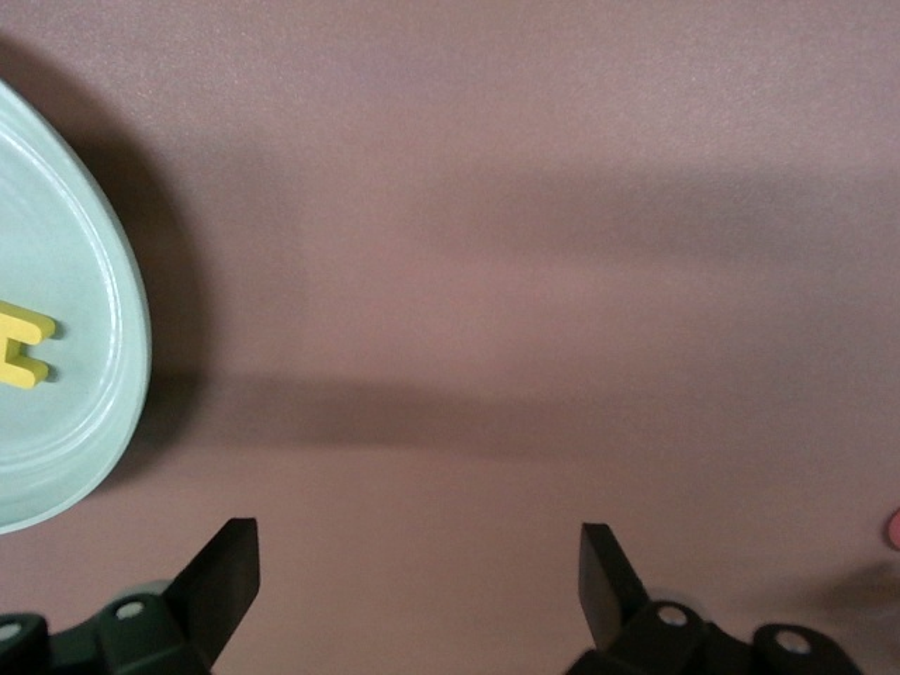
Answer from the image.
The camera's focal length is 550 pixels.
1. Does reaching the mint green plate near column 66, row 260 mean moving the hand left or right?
Left.
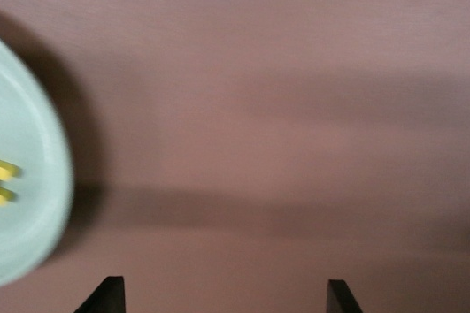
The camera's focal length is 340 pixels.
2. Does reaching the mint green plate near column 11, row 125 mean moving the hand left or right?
Left.
